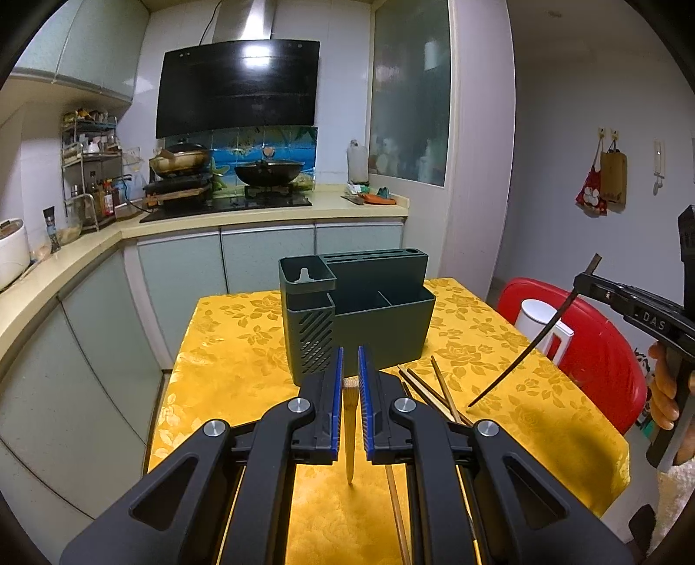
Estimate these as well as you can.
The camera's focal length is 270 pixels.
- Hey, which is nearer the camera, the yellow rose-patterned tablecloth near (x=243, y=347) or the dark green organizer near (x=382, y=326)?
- the dark green organizer
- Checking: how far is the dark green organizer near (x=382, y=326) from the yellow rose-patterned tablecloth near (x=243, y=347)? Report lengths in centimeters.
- around 23.7cm
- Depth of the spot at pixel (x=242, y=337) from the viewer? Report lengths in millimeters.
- around 447mm
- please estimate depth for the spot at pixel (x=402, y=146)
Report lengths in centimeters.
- around 108.0cm
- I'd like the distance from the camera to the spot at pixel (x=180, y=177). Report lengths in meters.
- around 0.905m
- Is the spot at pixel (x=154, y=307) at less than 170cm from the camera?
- yes
